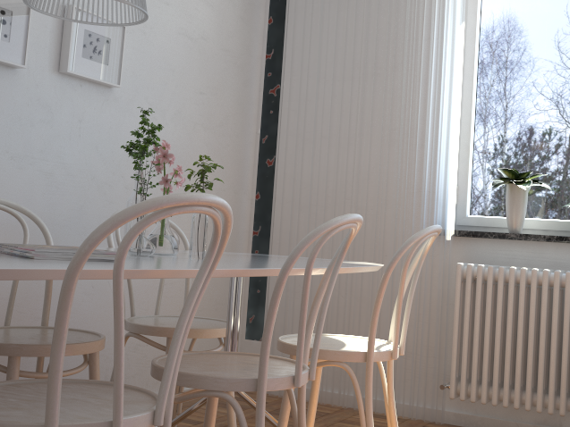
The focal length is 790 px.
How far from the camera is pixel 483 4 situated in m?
4.12

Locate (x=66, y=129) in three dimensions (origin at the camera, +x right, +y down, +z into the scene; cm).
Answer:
(-88, -34, 325)

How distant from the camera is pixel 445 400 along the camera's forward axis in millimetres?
3792

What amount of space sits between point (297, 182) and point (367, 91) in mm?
616

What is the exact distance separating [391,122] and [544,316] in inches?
48.2

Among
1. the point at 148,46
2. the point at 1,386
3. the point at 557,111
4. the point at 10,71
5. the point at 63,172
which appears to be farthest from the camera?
the point at 557,111

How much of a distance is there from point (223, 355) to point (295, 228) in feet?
6.71

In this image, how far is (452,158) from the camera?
12.5 ft

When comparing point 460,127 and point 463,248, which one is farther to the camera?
point 460,127

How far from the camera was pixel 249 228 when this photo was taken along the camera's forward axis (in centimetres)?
446

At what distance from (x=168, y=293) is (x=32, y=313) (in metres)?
0.83

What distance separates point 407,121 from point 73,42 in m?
1.65

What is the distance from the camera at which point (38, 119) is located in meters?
3.12

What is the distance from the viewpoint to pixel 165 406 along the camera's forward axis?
5.28ft

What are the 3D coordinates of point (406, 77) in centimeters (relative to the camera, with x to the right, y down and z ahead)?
(61, -69, 395)

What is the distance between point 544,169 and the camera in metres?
3.91

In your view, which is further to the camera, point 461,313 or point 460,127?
point 460,127

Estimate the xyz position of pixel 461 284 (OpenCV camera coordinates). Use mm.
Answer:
(812, 328, 3626)

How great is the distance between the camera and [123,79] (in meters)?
3.53

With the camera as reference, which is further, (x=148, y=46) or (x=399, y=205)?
(x=399, y=205)

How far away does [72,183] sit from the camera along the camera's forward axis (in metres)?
3.30

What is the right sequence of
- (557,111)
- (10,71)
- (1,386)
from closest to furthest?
(1,386), (10,71), (557,111)

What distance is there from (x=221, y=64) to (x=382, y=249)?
4.20ft
